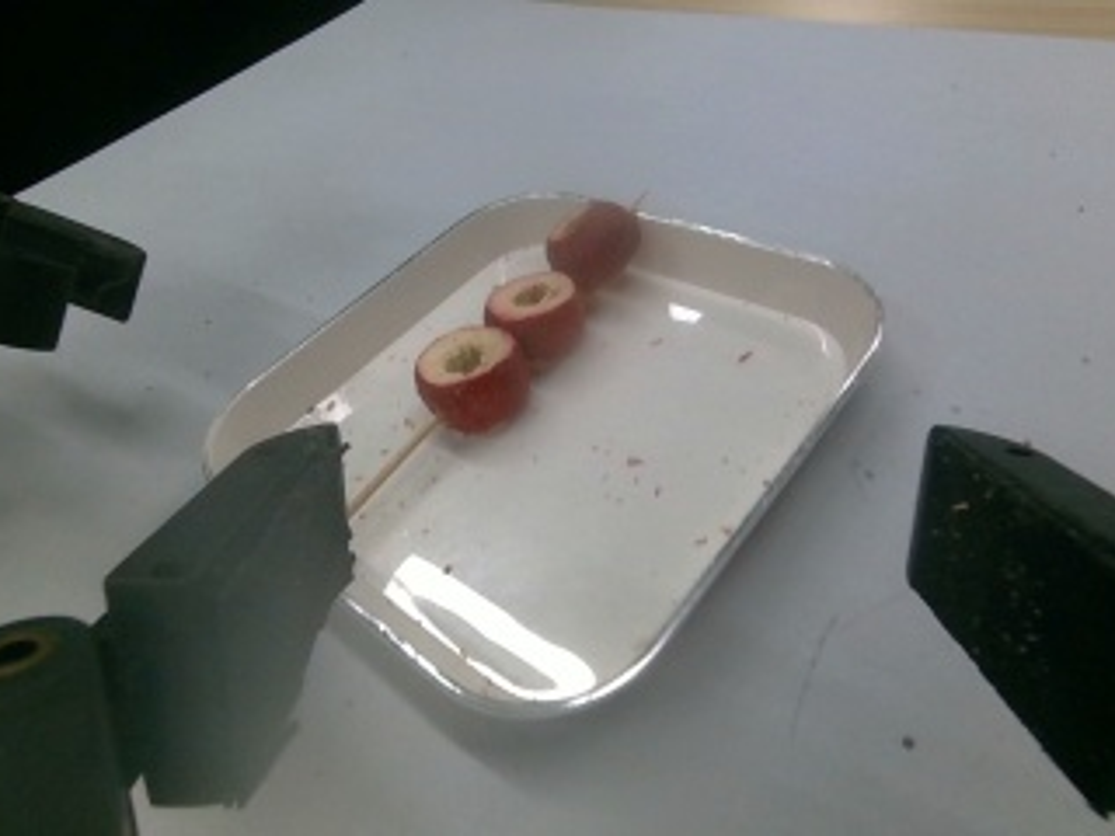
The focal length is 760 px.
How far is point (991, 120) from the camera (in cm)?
27.2
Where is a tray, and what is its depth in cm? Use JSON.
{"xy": [548, 531], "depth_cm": 18.5}
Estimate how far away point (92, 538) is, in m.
0.223
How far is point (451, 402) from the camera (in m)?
0.202
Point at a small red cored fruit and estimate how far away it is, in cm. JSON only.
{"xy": [472, 370], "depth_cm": 21.5}
